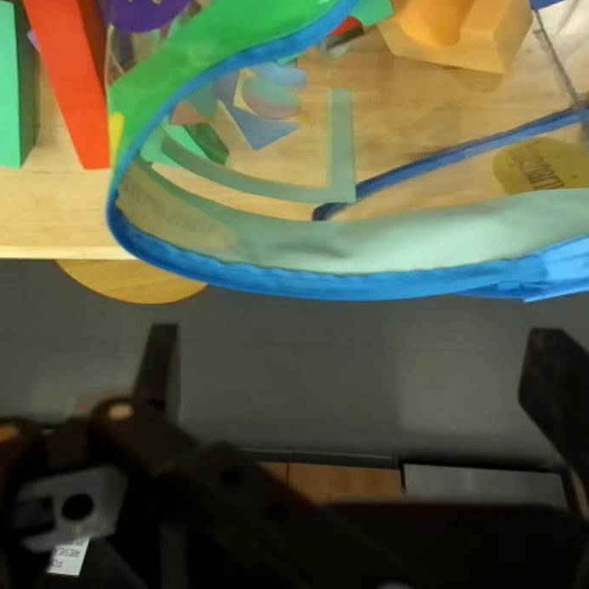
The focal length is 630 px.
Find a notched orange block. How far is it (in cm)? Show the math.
Pixel: (490, 23)
Edge pixels: (393, 5), (528, 30)
Size in pixels = √((528 − 393)² + (30 − 5)²) = 137 px
Physical size ≈ 7.5 cm
Distance = focal length × physical size / size in pixels = 630 × 7.5 / 137 = 34.5 cm
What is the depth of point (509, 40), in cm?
34.4
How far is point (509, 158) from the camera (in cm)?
49.4
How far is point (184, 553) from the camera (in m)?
0.096
